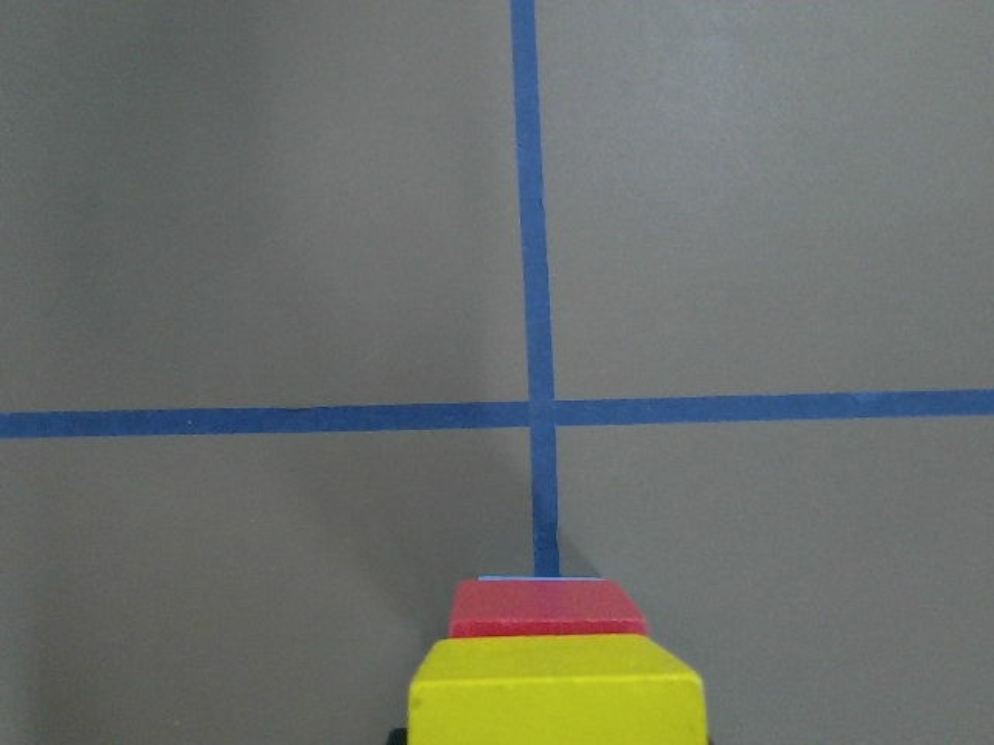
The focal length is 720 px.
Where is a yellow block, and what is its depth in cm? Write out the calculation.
Location: (601, 689)
Edge pixels: (410, 689), (702, 689)
Span in the image = 702 - 410 = 292 px
Physical span: about 6.0 cm
Distance = focal length * physical span / span in the image = 720 * 6.0 / 292 = 14.8 cm
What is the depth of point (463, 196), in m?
0.287
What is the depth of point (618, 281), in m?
0.284
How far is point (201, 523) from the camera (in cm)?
27.9
